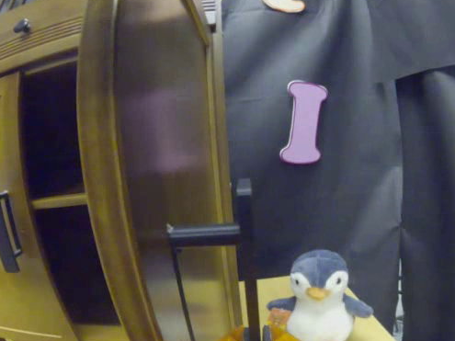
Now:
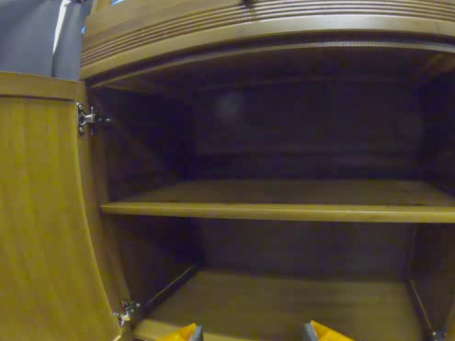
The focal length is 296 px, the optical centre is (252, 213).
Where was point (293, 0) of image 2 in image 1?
[52, 26]
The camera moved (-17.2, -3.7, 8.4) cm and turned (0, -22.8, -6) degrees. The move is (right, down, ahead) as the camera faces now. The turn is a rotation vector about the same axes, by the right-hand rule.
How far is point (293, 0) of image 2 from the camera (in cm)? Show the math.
Match in image 1: (52, 26)
Lens distortion: too large to triangulate
Depth ≈ 25.2 cm
